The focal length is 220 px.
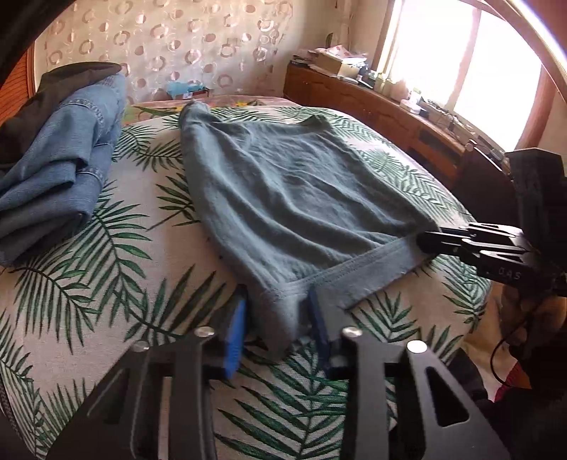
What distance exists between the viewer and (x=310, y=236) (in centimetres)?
15.6

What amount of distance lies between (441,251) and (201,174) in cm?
21.7

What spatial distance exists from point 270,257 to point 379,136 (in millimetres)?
391

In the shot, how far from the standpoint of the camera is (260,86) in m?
1.712

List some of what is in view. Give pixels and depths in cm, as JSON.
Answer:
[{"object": "grey-blue pants", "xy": [284, 191], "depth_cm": 18.2}, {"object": "leaf-print bedcover", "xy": [106, 255], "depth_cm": 12.5}]

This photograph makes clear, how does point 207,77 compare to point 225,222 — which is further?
point 207,77

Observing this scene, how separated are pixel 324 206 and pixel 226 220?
83mm

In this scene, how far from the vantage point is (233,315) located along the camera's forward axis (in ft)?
0.288

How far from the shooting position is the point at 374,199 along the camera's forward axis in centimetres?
19.9

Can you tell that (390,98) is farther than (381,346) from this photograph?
Yes

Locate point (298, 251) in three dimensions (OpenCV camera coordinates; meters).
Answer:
(0.014, 0.008, 0.144)

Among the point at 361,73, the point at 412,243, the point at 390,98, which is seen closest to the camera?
the point at 412,243

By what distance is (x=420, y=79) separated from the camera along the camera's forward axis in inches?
43.25

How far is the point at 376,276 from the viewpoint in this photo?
0.143 metres

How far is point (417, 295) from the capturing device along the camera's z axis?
0.484 ft

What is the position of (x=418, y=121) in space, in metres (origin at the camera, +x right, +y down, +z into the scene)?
(0.818, -0.683, 0.949)

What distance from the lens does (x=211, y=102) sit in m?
1.054

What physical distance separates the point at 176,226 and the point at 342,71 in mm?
1825
